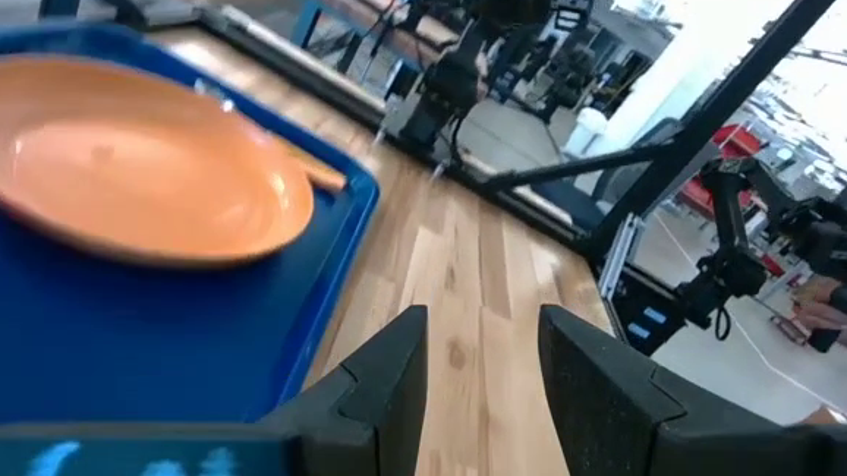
**Question:** Is the gripper currently to the right of the tray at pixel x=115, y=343, so that it must move left? Reply YES or NO.
**Answer:** YES

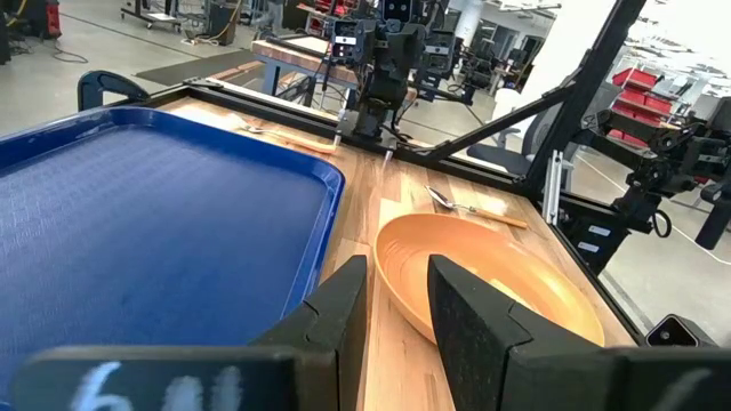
**Question:** Is the gripper currently to the right of the tray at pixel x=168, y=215, so that it must move left? Reply YES or NO.
**Answer:** YES

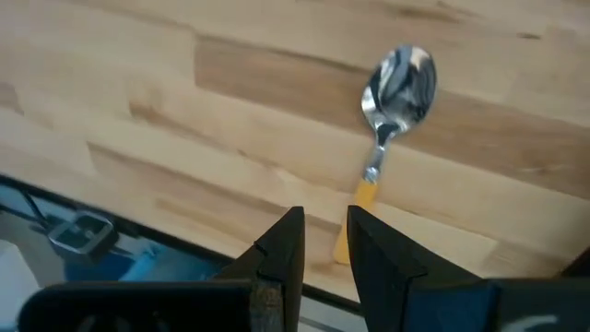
**Question:** Is the gripper currently to the right of the tan handle, so that it must move left? Reply YES or NO.
**Answer:** NO

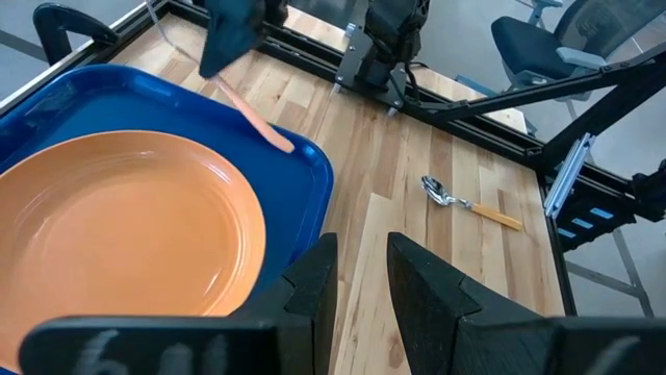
**Question:** Is the gripper currently to the right of the plate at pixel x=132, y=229, so that it must move left? Reply YES or NO.
**Answer:** YES

